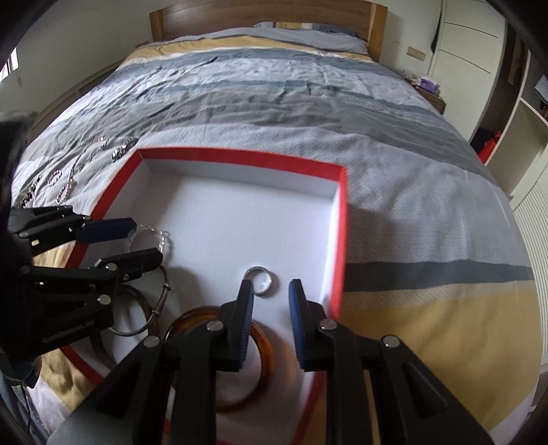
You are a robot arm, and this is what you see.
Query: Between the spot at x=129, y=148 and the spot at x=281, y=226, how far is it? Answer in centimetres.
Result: About 27.0 cm
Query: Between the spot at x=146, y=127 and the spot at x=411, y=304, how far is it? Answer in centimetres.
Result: About 42.2 cm
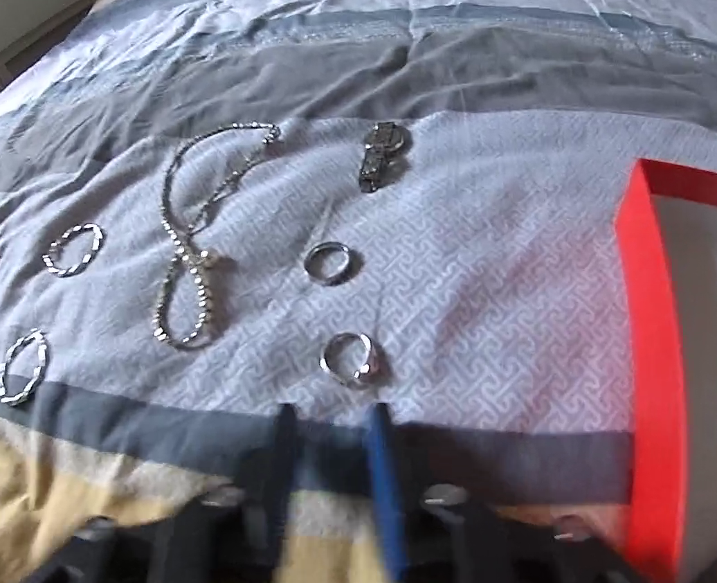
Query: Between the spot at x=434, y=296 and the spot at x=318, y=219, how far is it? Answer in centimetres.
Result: About 6.8 cm
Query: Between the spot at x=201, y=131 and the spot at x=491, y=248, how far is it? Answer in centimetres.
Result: About 20.4 cm
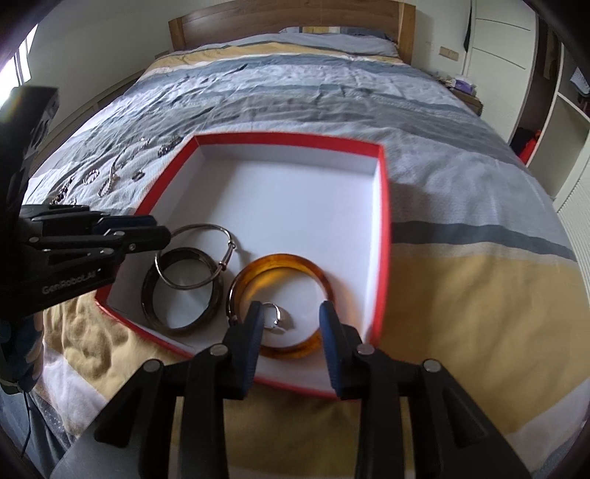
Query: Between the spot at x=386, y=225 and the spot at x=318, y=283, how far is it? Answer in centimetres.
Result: About 6.2 cm
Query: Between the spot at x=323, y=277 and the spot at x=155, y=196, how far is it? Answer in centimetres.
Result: About 17.1 cm
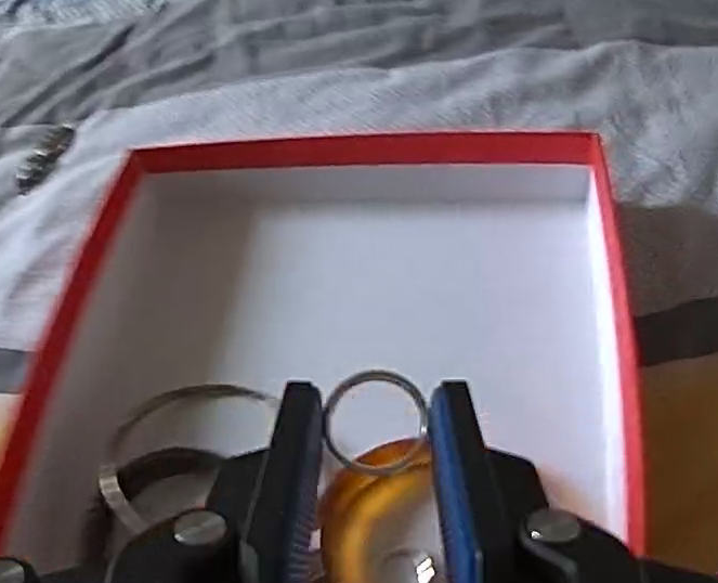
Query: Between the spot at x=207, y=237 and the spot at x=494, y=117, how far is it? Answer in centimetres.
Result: About 15.0 cm
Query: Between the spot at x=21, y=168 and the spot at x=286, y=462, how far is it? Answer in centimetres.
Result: About 35.3 cm
